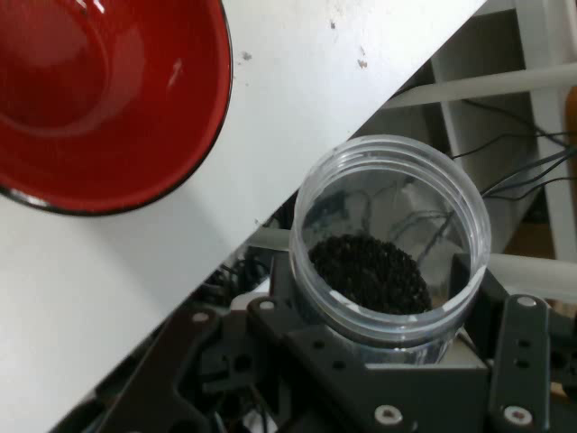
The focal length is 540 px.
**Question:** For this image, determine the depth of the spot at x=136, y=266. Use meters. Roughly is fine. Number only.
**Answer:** 0.33

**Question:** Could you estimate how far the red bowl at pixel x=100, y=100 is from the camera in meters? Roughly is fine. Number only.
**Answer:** 0.30

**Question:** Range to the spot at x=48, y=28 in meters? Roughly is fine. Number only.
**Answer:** 0.28

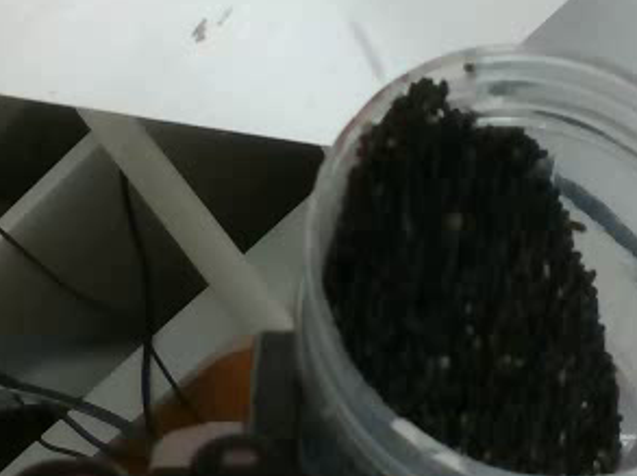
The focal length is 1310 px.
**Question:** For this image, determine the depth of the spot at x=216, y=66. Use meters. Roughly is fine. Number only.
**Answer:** 0.50

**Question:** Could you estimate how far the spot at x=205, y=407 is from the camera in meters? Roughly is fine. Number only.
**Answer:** 1.21

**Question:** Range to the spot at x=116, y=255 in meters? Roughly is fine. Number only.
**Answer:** 1.48

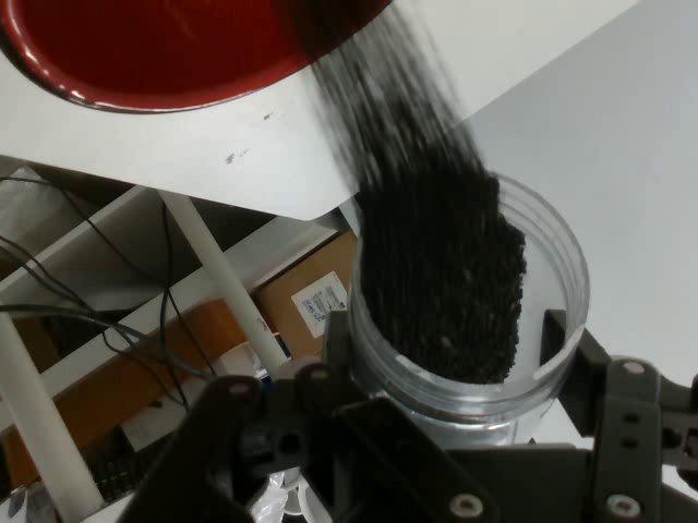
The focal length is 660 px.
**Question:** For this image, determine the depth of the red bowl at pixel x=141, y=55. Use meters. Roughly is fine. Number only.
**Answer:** 0.22

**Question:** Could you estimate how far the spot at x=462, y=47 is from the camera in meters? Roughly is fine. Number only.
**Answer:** 0.51

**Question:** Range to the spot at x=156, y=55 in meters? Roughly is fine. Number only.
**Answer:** 0.23

